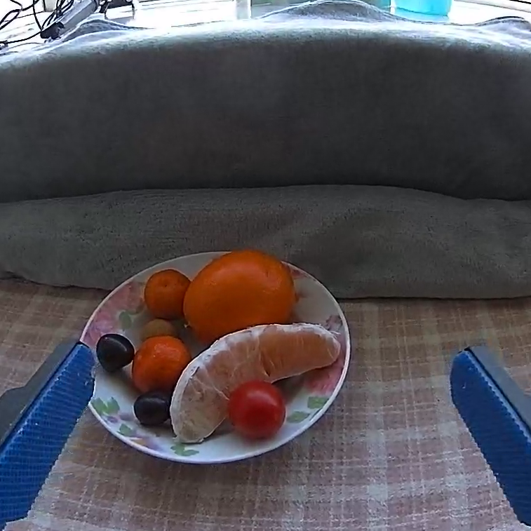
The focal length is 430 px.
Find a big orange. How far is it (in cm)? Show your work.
Position in the image: (240, 297)
Endpoints: (182, 307), (293, 278)
Apparent span = sqrt((293 - 182)^2 + (307 - 278)^2) = 115 px
True span: about 7.5 cm
Distance = focal length * true span / apparent span = 430 * 7.5 / 115 = 28.0 cm
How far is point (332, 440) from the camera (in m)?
0.24
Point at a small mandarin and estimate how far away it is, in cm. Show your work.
Position in the image: (167, 291)
Endpoints: (158, 318), (171, 269)
Apparent span = sqrt((171 - 158)^2 + (318 - 269)^2) = 51 px
True span: about 3.6 cm
Distance = focal length * true span / apparent span = 430 * 3.6 / 51 = 30.4 cm
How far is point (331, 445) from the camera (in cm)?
23.3
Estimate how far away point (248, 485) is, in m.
0.21
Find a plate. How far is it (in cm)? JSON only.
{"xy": [323, 304], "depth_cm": 29.3}
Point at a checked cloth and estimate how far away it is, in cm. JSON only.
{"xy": [337, 518], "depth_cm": 19.3}
